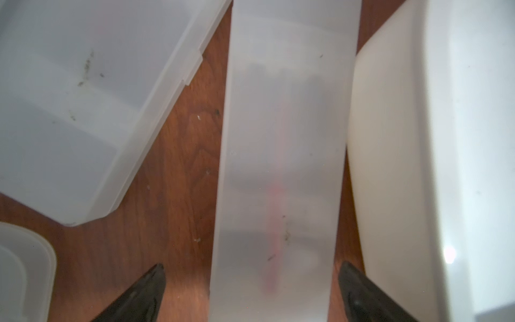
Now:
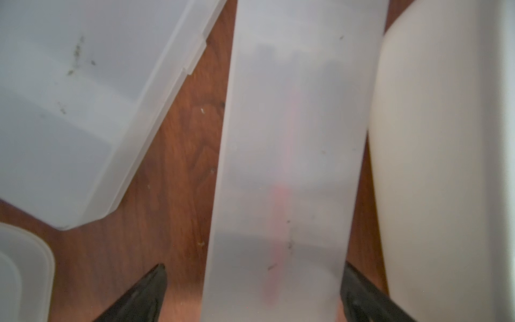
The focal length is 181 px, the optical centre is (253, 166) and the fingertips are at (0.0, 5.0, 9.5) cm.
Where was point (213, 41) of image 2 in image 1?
[208, 56]
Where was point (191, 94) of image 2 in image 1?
[188, 102]
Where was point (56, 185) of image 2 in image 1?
[64, 185]
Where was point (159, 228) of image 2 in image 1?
[158, 226]
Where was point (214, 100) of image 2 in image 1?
[209, 108]
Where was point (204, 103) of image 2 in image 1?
[200, 111]
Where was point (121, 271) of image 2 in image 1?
[121, 268]
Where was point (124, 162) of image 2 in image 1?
[126, 164]
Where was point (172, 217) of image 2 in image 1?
[170, 216]
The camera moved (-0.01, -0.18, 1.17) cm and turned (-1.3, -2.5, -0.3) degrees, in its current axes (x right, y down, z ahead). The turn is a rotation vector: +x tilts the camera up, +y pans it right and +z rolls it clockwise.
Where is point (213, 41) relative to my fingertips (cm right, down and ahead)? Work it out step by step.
Match in image 1: (208, 56)
Lens distortion: small
With the camera's turn undone = (208, 56) rotated by (1.3, 2.5, 0.3) degrees = (216, 51)
Parallax in y = 51 - 41 = 10 px
Pixels from centre = 51 - 166 = -115 px
Depth = (focal length * move down - pixels from centre * move ahead) / parallax = (181 * (-0.18) - (-115) * 1.17) / 10 = (-32.58 - (-134.55)) / 10 = 101.97 / 10 = 10.2 cm
Right of the camera: about -2.3 cm
Down from the camera: about -6.6 cm
Offset = (right, down, depth) - fingertips = (-2.3, -6.6, 10.2) - (0.0, 5.0, 9.5) = (-2.3, -11.6, 0.7) cm
Between the fingers? no
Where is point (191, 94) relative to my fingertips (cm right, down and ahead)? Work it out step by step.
Match in image 1: (188, 102)
Lens distortion: small
With the camera's turn undone = (188, 102) rotated by (1.3, 2.5, 0.3) degrees = (197, 98)
Parallax in x = 197 - 191 = 6 px, too small to triangulate
Depth by eye: about 10.6 cm
Right of the camera: about -3.7 cm
Down from the camera: about -3.9 cm
Offset = (right, down, depth) - fingertips = (-3.7, -3.9, 10.6) - (0.0, 5.0, 9.5) = (-3.7, -8.9, 1.1) cm
Between the fingers? no
